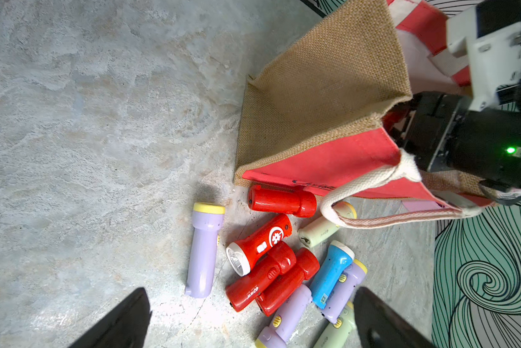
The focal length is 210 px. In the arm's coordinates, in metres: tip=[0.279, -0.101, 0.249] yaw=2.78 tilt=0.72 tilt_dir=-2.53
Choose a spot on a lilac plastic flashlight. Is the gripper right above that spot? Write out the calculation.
Lilac plastic flashlight: at (207, 218)
Going straight down, the gripper lands at: (176, 228)
Error right in the image ≈ 0.034 m
Error up in the image ≈ 0.015 m
Image right, in the arm's axes = (cos(yaw), sin(yaw)) = (cos(2.78), sin(2.78)) = (-0.935, 0.354)
Image up, in the arm's axes = (-sin(yaw), cos(yaw)) = (-0.354, -0.935)
Move = error right × image right + error up × image up = 0.034 × (-0.935, 0.354) + 0.015 × (-0.354, -0.935) = (-0.037, -0.002) m
New position = tip + move = (0.279, -0.101) + (-0.037, -0.002) = (0.242, -0.103) m
Distance to move = √((-0.037)² + (-0.002)²) = 0.037 m
Lined up (within 0.02 m)? 0.037 ≥ 0.02, so no
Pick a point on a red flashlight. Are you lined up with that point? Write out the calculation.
Red flashlight: at (278, 261)
Going straight down, the gripper lands at: (176, 228)
Error right in the image ≈ 0.151 m
Error up in the image ≈ -0.054 m
Image right, in the arm's axes = (cos(yaw), sin(yaw)) = (cos(2.78), sin(2.78)) = (-0.935, 0.354)
Image up, in the arm's axes = (-sin(yaw), cos(yaw)) = (-0.354, -0.935)
Move = error right × image right + error up × image up = 0.151 × (-0.935, 0.354) + (-0.054) × (-0.354, -0.935) = (-0.122, 0.104) m
New position = tip + move = (0.279, -0.101) + (-0.122, 0.104) = (0.157, 0.003) m
Distance to move = √((-0.122)² + 0.104²) = 0.160 m
Lined up (within 0.02 m)? 0.160 ≥ 0.02, so no
